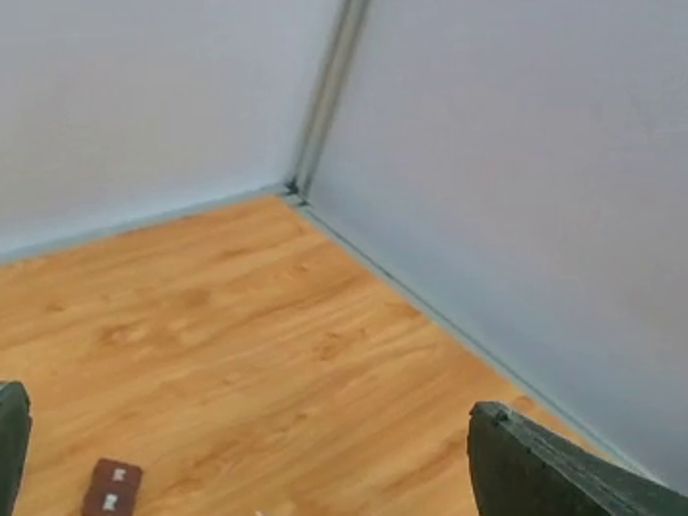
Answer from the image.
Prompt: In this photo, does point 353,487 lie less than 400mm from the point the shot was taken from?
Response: No

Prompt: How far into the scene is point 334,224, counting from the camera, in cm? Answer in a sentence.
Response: From the lens, point 334,224 is about 113.9cm away.

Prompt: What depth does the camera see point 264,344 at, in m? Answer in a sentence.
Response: The camera is separated from point 264,344 by 0.820m.

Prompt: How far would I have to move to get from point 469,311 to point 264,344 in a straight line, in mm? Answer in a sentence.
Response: Point 469,311 and point 264,344 sit about 334mm from each other.

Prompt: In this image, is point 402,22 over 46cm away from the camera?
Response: Yes

